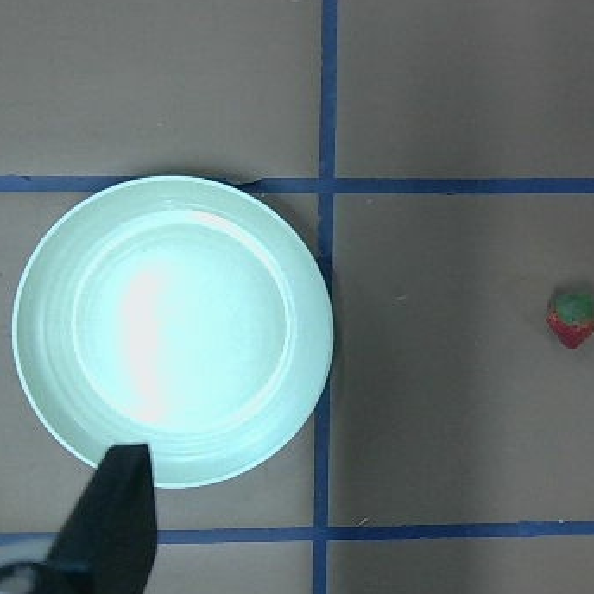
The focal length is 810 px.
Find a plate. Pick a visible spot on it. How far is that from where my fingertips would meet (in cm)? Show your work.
Where the fingertips would meet: pixel (394, 459), depth: about 15.9 cm
Plate: pixel (175, 325), depth: about 51.6 cm
Forward = object depth - fingertip depth = 51.6 - 15.9 = 35.7 cm
Right of the fingertips: about -11.5 cm
Down from the fingertips: about 0.1 cm
Distance = sqrt(forward^2 + right^2 + down^2) = sqrt(35.7^2 + (-11.5)^2 + 0.1^2) = 37.5 cm
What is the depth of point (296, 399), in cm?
51.5
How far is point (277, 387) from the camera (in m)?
0.52
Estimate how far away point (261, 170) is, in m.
0.51
